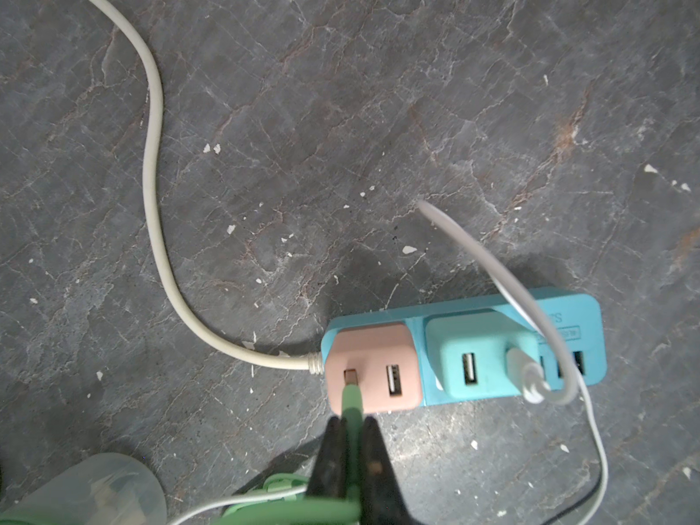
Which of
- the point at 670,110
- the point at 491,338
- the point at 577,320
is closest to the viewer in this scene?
the point at 491,338

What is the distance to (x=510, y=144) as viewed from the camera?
0.191 m

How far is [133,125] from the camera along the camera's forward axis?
208mm

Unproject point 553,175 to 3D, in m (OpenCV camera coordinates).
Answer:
(0.134, -0.054, 0.190)

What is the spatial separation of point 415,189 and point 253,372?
16.2 centimetres

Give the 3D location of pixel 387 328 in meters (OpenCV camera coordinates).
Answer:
(0.020, 0.033, 0.154)

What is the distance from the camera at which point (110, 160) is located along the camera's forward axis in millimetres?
210

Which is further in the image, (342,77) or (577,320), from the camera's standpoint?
(342,77)

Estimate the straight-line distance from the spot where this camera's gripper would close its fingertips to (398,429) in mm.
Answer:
123

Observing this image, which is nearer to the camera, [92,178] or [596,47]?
[596,47]

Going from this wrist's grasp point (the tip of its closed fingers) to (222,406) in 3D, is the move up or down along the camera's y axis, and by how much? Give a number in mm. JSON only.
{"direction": "down", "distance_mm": 43}

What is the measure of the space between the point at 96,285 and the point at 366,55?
0.785 feet

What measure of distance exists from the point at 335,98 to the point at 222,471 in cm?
25.4

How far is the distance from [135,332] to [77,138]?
0.133m

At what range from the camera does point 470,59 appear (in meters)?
0.192

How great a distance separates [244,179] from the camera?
204mm

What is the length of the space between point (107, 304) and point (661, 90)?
396 mm

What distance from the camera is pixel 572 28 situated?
187 millimetres

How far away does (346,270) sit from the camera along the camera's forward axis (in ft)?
0.658

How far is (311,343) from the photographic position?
0.667 feet

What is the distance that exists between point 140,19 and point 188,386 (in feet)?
0.785

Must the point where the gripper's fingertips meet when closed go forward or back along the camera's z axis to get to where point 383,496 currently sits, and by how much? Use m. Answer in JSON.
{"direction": "back", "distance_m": 0.033}

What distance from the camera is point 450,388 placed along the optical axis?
122mm

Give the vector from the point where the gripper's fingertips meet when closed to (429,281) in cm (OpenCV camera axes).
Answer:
(5.1, -3.9, 10.2)

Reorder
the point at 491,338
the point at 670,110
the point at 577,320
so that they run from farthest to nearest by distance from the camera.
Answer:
the point at 670,110, the point at 577,320, the point at 491,338

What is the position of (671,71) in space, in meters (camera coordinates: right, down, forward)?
(0.207, -0.115, 0.184)

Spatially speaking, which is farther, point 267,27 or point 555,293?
point 267,27
